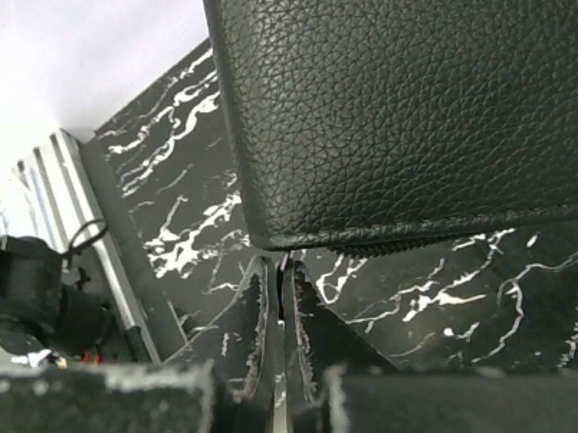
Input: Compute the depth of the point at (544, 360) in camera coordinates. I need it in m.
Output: 0.40 metres
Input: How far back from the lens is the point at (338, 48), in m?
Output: 0.12 metres
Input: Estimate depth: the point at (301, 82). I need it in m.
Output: 0.13 metres
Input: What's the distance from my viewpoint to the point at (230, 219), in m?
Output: 0.57 metres
